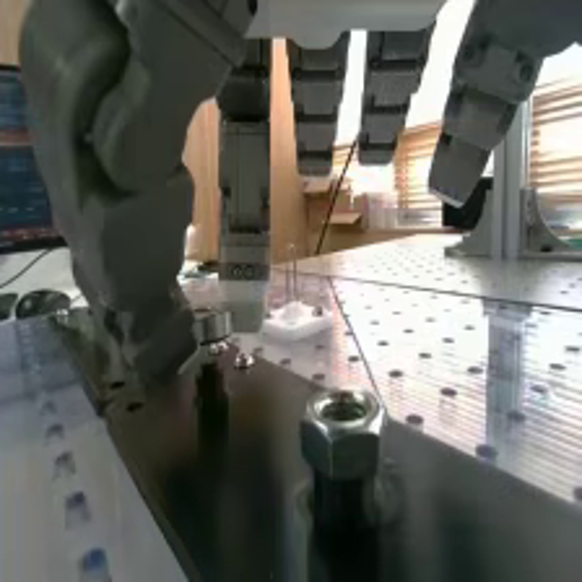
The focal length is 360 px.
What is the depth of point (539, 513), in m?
0.079
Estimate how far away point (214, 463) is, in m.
0.103
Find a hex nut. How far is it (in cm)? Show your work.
Location: (341, 430)
Endpoints: (302, 435), (380, 435)
Size in pixels = 380 - 302 = 78 px
Actual size ≈ 1.7 cm
Distance from the camera = focal length · actual size / size in pixels = 360 · 1.7 / 78 = 7.8 cm
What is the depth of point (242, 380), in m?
0.152
